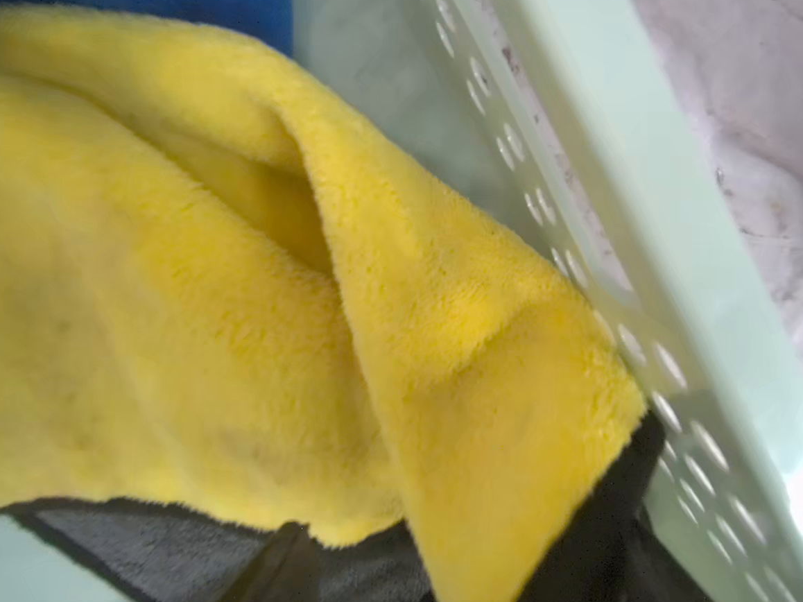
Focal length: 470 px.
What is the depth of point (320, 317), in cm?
10.5
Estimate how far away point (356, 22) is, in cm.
12.9
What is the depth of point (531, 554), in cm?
7.6
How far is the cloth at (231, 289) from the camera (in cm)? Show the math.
Real size ≈ 10.1 cm
Endpoints: (179, 502), (289, 61)
Size in the image = √((289 − 179)² + (502 − 61)²) = 455 px
Depth = focal length × real size / size in the image = 470 × 10.1 / 455 = 10.4 cm
